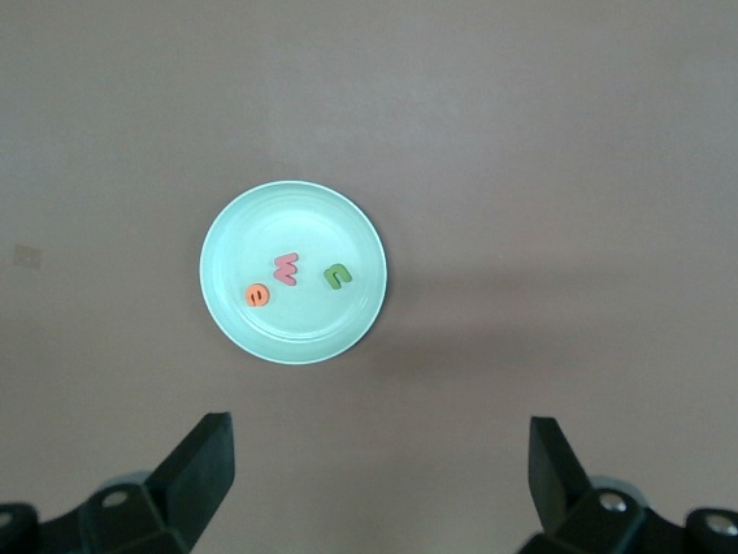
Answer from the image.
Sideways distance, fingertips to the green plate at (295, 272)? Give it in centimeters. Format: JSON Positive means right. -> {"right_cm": -12.1}
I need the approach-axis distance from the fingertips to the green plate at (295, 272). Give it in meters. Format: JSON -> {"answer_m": 0.390}
